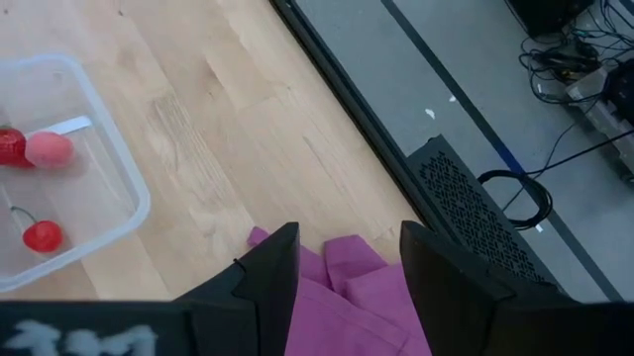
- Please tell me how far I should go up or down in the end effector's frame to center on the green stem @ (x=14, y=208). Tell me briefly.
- It's 2.3 inches down.
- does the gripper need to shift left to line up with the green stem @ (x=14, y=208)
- yes
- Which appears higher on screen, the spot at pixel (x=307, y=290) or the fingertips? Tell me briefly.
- The fingertips are higher in the image.
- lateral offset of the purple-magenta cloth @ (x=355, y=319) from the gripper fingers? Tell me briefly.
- Looks like 0.8 inches right.
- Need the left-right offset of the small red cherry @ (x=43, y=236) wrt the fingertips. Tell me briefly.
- 8.9 inches left, roughly.
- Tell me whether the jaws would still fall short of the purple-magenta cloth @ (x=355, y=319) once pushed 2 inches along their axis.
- yes
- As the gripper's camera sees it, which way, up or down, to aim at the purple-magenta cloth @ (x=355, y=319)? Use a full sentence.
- It has to go down to point at the purple-magenta cloth @ (x=355, y=319).
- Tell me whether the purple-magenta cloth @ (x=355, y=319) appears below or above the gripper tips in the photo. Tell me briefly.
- In the photo, the purple-magenta cloth @ (x=355, y=319) is below the gripper tips.
